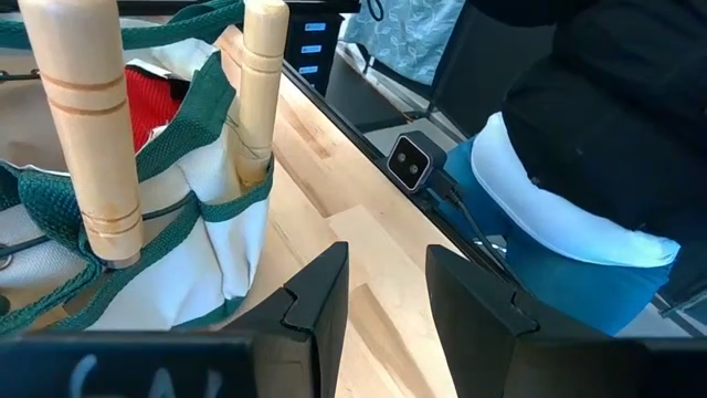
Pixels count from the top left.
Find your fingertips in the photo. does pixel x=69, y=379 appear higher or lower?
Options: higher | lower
lower
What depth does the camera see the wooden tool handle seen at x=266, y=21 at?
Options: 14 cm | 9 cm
14 cm
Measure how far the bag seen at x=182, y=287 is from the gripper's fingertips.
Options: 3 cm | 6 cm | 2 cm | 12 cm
12 cm
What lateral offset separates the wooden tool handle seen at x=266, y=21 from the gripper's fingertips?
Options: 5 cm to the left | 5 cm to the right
5 cm to the left
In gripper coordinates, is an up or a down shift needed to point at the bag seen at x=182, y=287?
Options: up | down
down
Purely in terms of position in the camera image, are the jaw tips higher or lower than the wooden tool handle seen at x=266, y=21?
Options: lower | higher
lower
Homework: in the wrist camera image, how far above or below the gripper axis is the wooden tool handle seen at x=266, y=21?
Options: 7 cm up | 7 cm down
7 cm up
